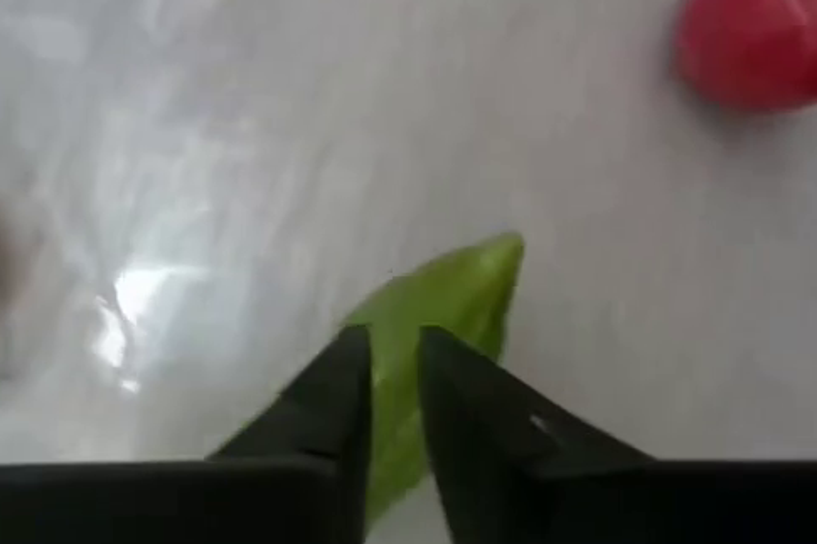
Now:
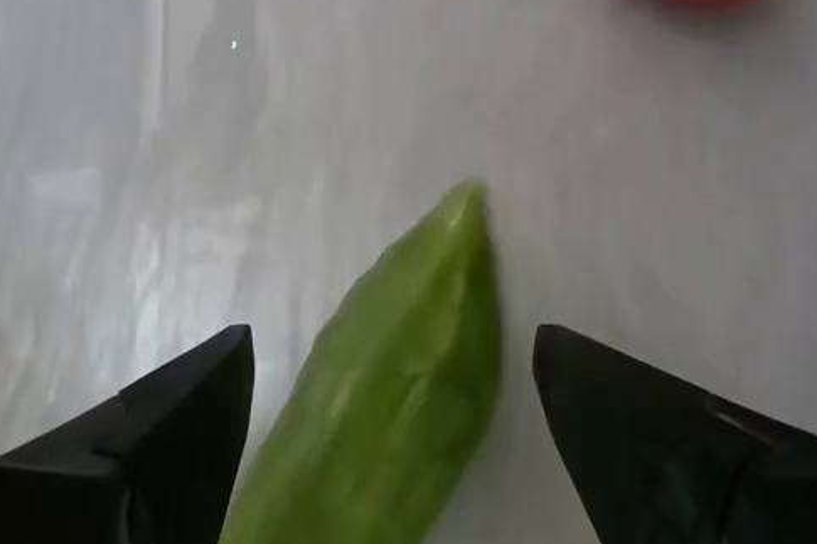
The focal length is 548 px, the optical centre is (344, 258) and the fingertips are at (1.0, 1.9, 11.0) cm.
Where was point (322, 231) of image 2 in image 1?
[355, 220]
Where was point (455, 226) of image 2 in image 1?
[490, 269]
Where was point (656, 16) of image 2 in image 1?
[687, 109]
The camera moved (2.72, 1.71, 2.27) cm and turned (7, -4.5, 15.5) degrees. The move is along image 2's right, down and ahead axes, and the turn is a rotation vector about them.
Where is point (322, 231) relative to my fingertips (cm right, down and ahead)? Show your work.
In image 1: (355, 220)
Lens distortion: small
Without the rotation = (355, 220) rotated by (-7, 4.5, -15.5) degrees = (396, 279)
Disparity in x = 396 - 322 = 74 px
Pixels from centre = 396 - 344 = 52 px
Depth = (focal length * move right - pixels from centre * move ahead) / disparity = (548 * 2.72 - 52 * 2.27) / 74 = (1490.56 - 118.04) / 74 = 1372.52 / 74 = 18.5 cm
Right of the camera = (x - centre x) * depth / focal length = (322 - 344) * 18.5 / 548 = -0.7 cm
Down from the camera = (y - centre y) * depth / focal length = (231 - 258) * 18.5 / 548 = -0.9 cm
Offset = (right, down, depth) - fingertips = (-0.7, -0.9, 18.5) - (1.0, 1.9, 11.0) = (-1.7, -2.8, 7.5) cm
Between the fingers? no
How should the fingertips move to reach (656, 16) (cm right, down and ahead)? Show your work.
In image 1: (687, 109)
Lens distortion: small
Without the rotation = (687, 109) rotated by (-7, 4.5, -15.5) degrees = (690, 80)
Disparity in y = 80 - 16 = 64 px
Pixels from centre = 80 - 258 = -178 px
Depth = (focal length * move down - pixels from centre * move ahead) / disparity = (548 * 1.71 - (-178) * 2.27) / 64 = (937.08 - (-404.06)) / 64 = 1341.14 / 64 = 21.0 cm
Right of the camera ≈ 12.2 cm
Down from the camera ≈ -9.4 cm
Offset = (right, down, depth) - fingertips = (12.2, -9.4, 21.0) - (1.0, 1.9, 11.0) = (11.2, -11.3, 10.0) cm
Between the fingers? no
